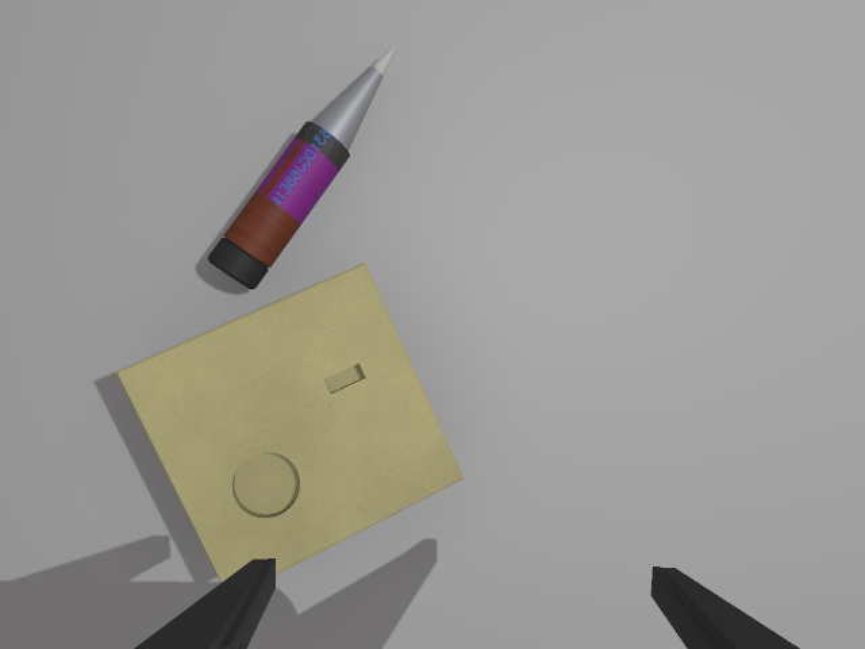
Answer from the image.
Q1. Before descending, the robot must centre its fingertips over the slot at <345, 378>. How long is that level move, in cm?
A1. 4.6

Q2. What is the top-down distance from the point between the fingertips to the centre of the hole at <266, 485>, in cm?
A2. 4.9

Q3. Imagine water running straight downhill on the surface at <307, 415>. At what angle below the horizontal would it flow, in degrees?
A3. 0

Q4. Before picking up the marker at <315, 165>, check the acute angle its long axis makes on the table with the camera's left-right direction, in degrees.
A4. 55

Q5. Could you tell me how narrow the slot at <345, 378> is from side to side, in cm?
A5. 0.5

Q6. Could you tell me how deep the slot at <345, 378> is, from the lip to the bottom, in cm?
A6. 0.3

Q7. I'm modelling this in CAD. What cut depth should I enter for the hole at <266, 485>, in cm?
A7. 0.3

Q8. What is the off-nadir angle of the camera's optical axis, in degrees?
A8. 9

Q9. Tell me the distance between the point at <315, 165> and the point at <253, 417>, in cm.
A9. 8.1

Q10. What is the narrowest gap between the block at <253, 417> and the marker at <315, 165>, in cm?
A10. 0.8

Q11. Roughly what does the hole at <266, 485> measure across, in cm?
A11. 2.0

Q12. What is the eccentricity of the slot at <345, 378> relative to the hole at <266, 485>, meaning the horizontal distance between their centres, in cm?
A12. 3.9

